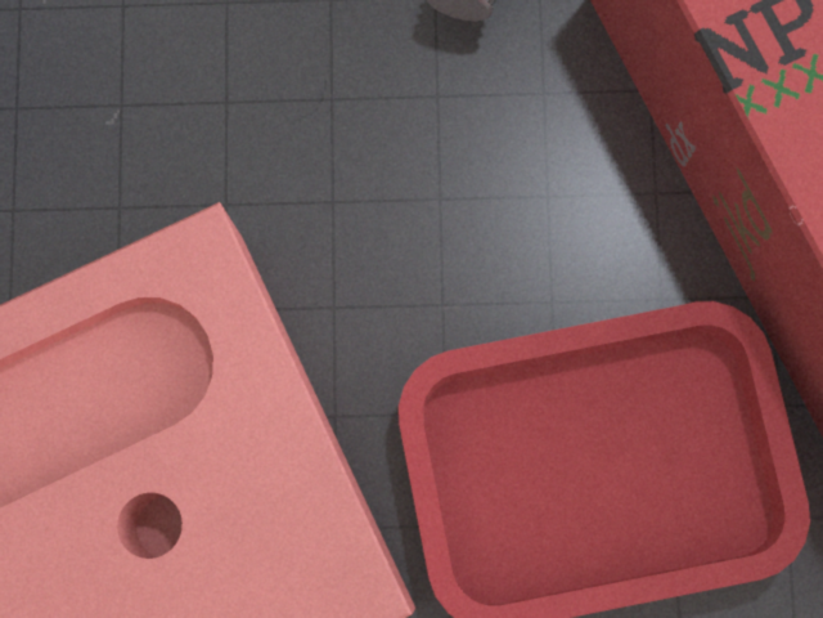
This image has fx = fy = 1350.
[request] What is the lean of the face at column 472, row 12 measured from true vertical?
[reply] Roughly 0°
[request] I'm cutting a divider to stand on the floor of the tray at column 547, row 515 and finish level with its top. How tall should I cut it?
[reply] Roughly 0.9 cm
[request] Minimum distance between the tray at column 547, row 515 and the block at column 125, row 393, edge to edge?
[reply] Roughly 0.5 cm
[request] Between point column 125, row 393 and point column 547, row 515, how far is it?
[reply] Roughly 8.1 cm
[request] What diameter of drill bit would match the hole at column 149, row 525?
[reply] Roughly 1.1 cm
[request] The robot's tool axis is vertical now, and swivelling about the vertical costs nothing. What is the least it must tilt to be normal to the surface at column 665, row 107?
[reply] Roughly 90°
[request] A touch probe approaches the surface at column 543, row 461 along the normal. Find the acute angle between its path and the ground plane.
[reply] Roughly 90°
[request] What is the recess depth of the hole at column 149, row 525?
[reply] Roughly 1.5 cm
